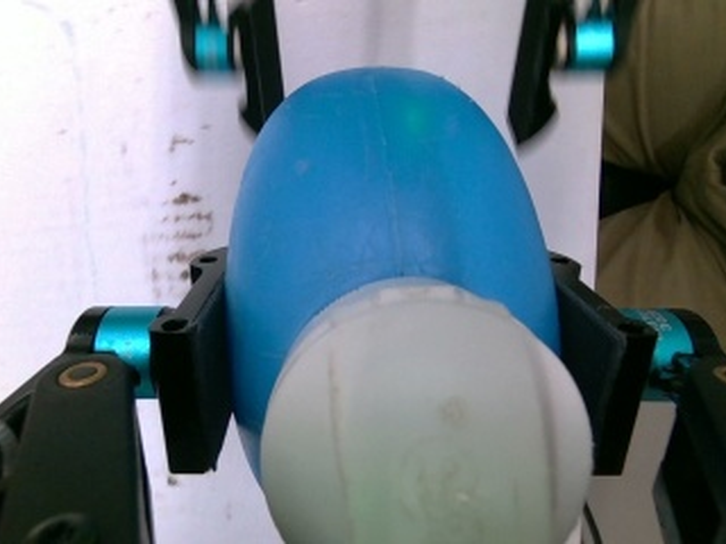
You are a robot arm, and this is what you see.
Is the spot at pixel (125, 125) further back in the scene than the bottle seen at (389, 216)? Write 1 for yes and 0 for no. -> 1
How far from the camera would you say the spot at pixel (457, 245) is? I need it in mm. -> Close to 76 millimetres.
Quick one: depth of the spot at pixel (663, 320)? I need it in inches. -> Depth: 3.4 inches.
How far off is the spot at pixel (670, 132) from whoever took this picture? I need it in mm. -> Roughly 435 millimetres.
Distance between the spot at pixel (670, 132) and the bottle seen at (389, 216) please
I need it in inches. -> Estimated: 18.0 inches.
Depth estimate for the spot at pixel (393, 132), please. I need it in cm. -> It's 8.5 centimetres away.
